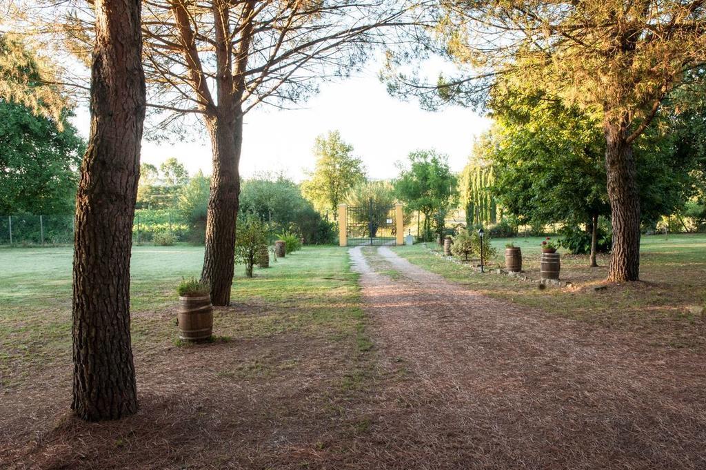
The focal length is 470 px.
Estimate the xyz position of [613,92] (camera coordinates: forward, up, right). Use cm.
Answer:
(691, 207, 380)

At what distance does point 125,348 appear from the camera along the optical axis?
131 inches

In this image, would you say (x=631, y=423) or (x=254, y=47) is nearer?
(x=631, y=423)

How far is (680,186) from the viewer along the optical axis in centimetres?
1452

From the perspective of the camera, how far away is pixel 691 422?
3.12 meters

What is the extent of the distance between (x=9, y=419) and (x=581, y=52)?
7779mm

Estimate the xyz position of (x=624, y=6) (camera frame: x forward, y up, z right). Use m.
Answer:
(6.25, 3.01, 3.59)

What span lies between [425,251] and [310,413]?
1881 cm

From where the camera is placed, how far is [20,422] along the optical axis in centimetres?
327

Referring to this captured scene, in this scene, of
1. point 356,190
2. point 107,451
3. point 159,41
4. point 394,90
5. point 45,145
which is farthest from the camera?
point 356,190

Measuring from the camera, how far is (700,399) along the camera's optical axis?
3.51 m

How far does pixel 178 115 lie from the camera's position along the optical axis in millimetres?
8547

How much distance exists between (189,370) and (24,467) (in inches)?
71.8

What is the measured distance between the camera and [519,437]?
2.96 metres

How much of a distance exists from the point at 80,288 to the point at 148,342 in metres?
2.62

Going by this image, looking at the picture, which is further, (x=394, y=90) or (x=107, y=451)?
(x=394, y=90)

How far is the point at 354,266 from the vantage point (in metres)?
15.2

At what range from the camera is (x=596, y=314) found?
6.72 m

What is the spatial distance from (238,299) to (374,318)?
2996 mm

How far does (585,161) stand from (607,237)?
4.47 meters

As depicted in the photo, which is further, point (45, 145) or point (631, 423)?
point (45, 145)

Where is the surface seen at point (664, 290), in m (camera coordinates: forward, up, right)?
(8.32, -0.98, 5.48)

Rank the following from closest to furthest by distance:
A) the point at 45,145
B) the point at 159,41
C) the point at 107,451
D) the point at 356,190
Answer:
the point at 107,451, the point at 159,41, the point at 45,145, the point at 356,190
